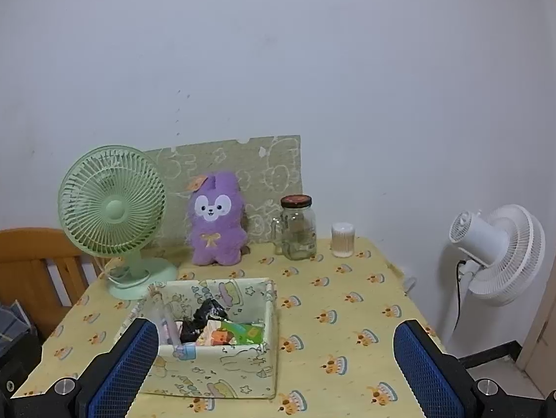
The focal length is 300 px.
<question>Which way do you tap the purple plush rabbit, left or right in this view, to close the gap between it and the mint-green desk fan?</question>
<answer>Left</answer>
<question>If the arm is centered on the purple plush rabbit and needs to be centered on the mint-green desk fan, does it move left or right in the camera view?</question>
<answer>Left</answer>
